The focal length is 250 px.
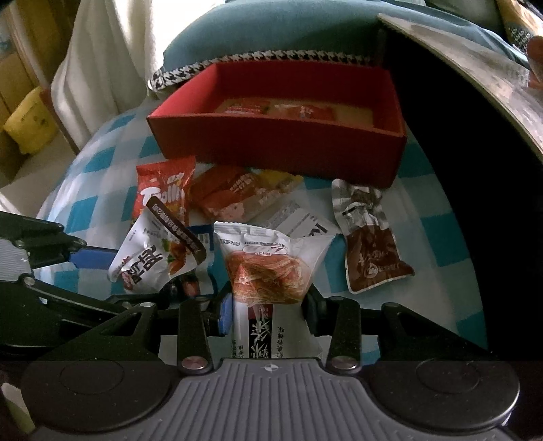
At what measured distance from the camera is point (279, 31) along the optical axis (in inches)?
12.34

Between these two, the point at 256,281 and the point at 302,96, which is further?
the point at 302,96

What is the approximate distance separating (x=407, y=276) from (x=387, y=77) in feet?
0.87

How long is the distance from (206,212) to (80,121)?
0.48 metres

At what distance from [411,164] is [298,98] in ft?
0.67

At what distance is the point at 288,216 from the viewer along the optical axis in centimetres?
22.7

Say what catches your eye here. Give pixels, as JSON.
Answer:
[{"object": "clear spicy-strip packet", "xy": [268, 268]}]

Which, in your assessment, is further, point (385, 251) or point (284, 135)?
point (284, 135)

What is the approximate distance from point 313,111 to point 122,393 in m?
0.33

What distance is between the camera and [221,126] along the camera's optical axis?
241 millimetres

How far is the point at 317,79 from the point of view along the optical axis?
332mm

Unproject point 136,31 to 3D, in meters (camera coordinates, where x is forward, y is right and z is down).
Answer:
(0.277, -0.225, -0.324)

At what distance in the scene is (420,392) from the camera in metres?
0.04

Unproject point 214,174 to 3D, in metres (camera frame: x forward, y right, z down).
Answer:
(0.275, -0.066, -0.059)

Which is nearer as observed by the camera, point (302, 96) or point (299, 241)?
point (299, 241)

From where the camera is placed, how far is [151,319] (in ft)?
0.25

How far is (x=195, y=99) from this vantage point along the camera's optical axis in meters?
0.33

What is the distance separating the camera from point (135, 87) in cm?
39.3
